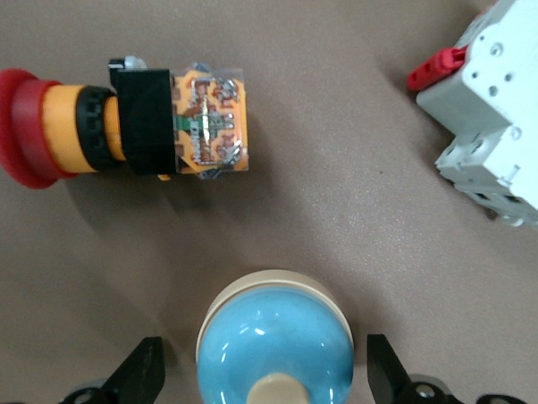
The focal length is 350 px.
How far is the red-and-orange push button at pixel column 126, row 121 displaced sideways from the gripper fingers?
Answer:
Left 40 mm.
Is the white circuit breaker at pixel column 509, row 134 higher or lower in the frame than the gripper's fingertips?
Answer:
Higher.
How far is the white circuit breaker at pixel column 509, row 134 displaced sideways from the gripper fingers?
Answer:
Right 81 mm.
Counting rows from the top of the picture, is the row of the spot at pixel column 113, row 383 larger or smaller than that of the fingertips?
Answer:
Larger.
